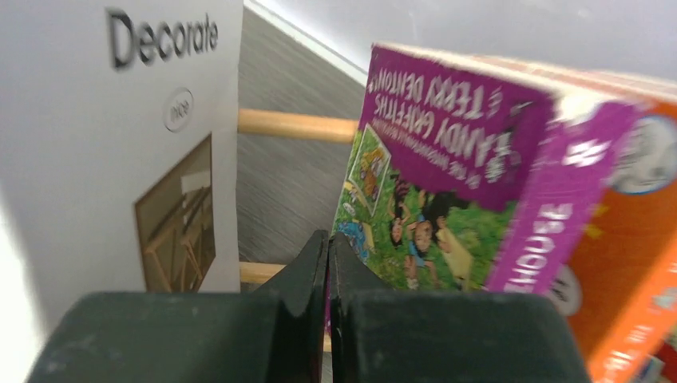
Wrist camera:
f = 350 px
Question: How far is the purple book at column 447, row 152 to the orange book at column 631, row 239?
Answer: approx 60 mm

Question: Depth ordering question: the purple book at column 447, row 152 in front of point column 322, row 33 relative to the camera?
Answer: yes

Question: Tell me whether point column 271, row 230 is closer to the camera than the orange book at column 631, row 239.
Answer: no

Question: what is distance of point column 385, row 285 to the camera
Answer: The depth is 88 mm.

